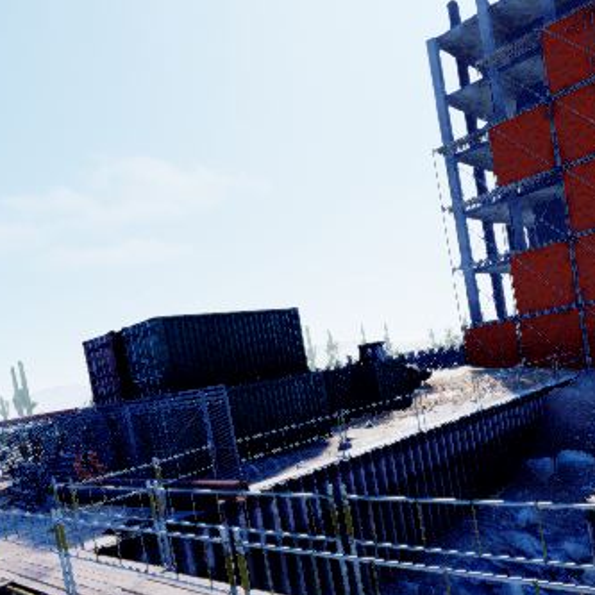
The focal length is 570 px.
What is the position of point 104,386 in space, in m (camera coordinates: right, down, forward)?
(-7.04, 3.45, 21.65)

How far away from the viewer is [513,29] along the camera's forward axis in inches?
1641

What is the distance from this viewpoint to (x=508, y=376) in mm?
31505

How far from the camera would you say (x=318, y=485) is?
49.4ft

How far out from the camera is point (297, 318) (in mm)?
22664

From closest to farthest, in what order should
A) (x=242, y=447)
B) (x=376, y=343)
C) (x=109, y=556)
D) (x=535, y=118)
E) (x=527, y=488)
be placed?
(x=109, y=556) → (x=242, y=447) → (x=527, y=488) → (x=376, y=343) → (x=535, y=118)

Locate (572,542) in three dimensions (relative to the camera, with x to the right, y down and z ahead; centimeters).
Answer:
(923, 818, 1735)

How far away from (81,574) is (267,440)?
9933mm

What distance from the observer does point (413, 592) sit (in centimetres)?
1547

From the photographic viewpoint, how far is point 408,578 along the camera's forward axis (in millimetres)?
16185

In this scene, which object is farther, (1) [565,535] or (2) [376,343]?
(2) [376,343]

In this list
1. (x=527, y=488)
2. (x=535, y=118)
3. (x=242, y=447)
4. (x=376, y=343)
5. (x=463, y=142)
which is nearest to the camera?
(x=242, y=447)

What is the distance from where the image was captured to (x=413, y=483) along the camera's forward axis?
17.7 m

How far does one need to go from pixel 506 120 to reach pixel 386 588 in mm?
29674

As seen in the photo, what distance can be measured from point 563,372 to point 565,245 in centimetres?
775

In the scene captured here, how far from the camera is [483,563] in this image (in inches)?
666

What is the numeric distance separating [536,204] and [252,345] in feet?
91.9

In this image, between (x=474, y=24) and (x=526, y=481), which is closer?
(x=526, y=481)

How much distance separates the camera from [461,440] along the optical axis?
20199 mm

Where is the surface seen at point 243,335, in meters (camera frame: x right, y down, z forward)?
(-1.84, 1.48, 20.86)

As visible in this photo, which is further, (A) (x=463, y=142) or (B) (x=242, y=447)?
(A) (x=463, y=142)

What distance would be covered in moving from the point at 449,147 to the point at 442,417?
23.4 m

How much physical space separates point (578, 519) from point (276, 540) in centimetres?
1202
